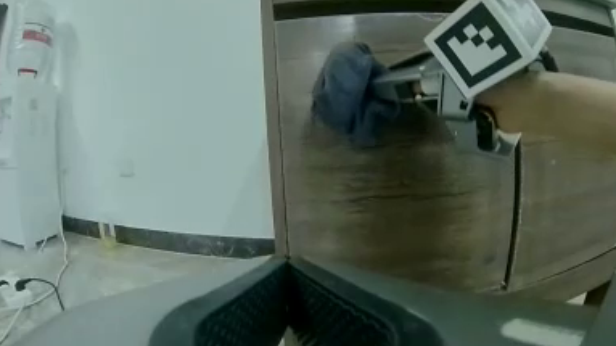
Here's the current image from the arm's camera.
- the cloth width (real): 11.0 centimetres.
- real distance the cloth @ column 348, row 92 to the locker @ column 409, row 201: 17.9 centimetres.
